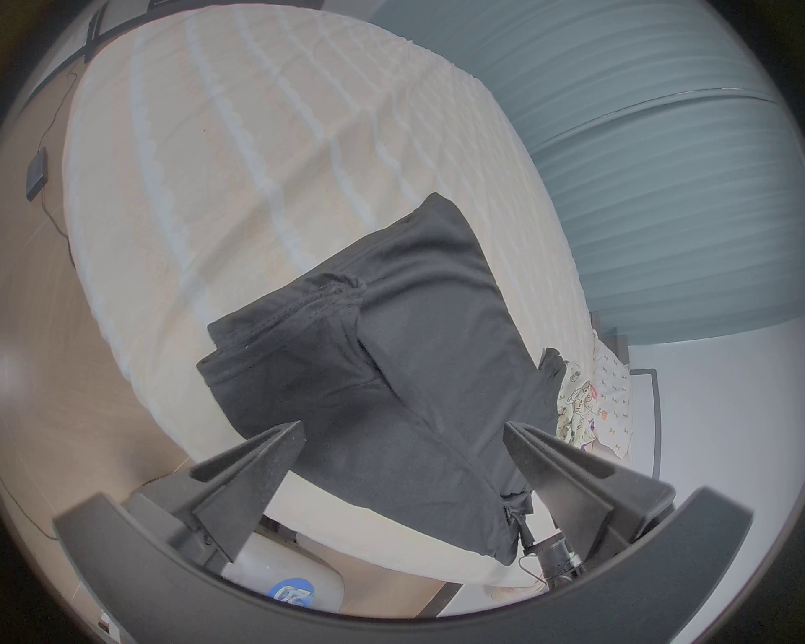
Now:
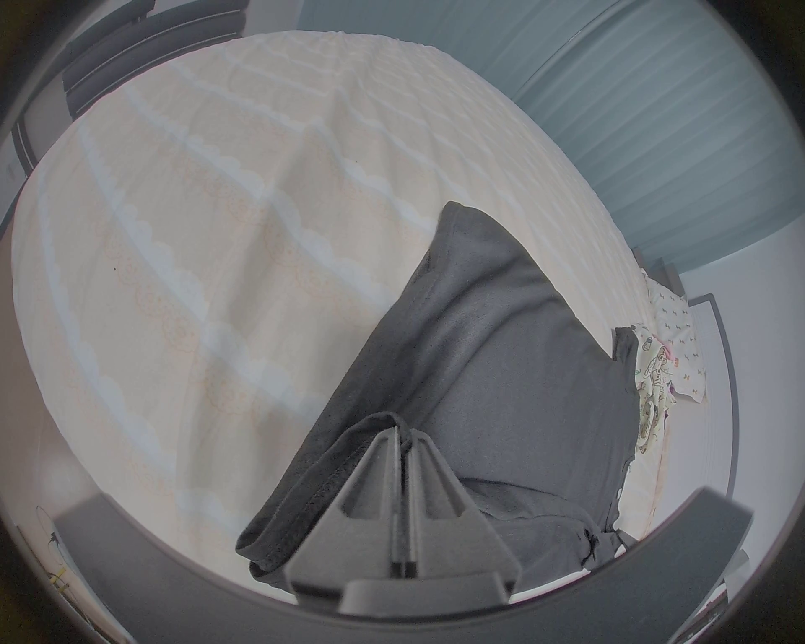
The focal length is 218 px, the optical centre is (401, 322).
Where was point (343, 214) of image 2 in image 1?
[366, 170]
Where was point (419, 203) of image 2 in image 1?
[415, 186]
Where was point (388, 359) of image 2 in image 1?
[365, 255]
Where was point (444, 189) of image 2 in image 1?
[435, 185]
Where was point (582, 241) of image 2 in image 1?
[538, 273]
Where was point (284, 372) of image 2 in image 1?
[299, 235]
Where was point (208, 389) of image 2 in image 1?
[247, 221]
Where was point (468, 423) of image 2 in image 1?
[404, 327]
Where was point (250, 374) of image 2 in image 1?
[278, 225]
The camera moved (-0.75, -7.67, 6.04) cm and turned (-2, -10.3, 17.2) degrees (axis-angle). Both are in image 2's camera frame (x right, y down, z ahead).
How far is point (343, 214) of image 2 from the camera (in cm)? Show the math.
In image 1: (366, 170)
Lens distortion: too large to triangulate
Depth by eye ≈ 13.9 cm
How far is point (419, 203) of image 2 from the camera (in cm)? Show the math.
In image 1: (415, 186)
Lens distortion: too large to triangulate
Depth by eye ≈ 17.1 cm
